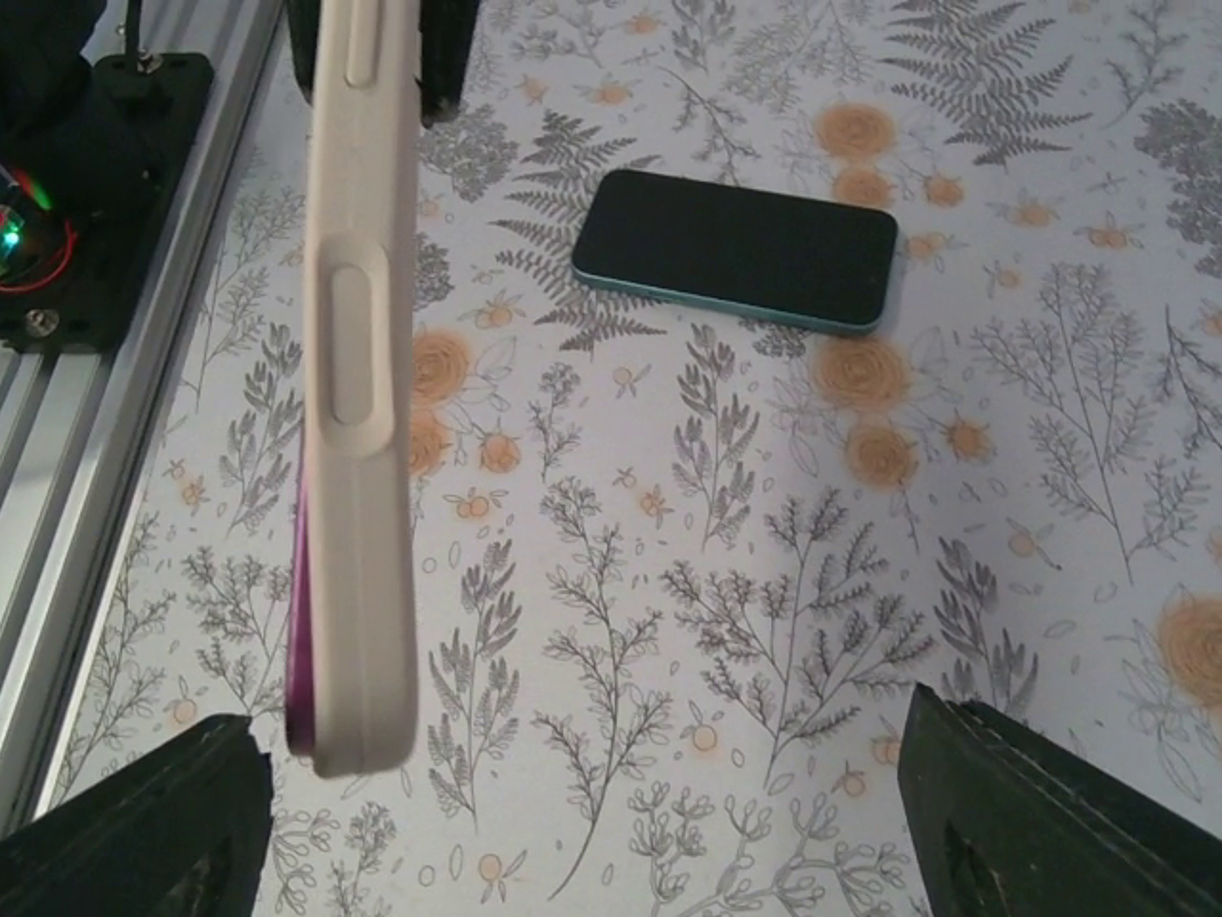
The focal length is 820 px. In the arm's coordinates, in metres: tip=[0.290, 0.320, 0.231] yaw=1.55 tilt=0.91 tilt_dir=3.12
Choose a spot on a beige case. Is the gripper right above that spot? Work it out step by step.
Beige case: pixel (363, 100)
Where the gripper would land: (613, 841)
Offset right in the image ≈ -0.029 m
Offset up in the image ≈ 0.072 m
Image right, in the arm's axes = (cos(yaw), sin(yaw)) = (cos(1.55), sin(1.55)) = (0.021, 1.000)
Image up, in the arm's axes = (-sin(yaw), cos(yaw)) = (-1.000, 0.021)
Move = offset right × image right + offset up × image up = -0.029 × (0.021, 1.000) + 0.072 × (-1.000, 0.021) = (-0.073, -0.027) m
Goal = tip + move = (0.290, 0.320) + (-0.073, -0.027) = (0.217, 0.293) m
Distance to move = √((-0.073)² + (-0.027)²) = 0.078 m
Lined up (within 0.02 m)? 0.078 ≥ 0.02, so no
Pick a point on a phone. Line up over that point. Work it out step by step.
Phone: pixel (730, 249)
Where the gripper would land: (613, 841)
Offset right in the image ≈ 0.058 m
Offset up in the image ≈ 0.254 m
Image right, in the arm's axes = (cos(yaw), sin(yaw)) = (cos(1.55), sin(1.55)) = (0.021, 1.000)
Image up, in the arm's axes = (-sin(yaw), cos(yaw)) = (-1.000, 0.021)
Move = offset right × image right + offset up × image up = 0.058 × (0.021, 1.000) + 0.254 × (-1.000, 0.021) = (-0.253, 0.063) m
Goal = tip + move = (0.290, 0.320) + (-0.253, 0.063) = (0.037, 0.383) m
Distance to move = √((-0.253)² + 0.063²) = 0.261 m
Lined up before the move (within 0.02 m)? 0.261 ≥ 0.02, so no
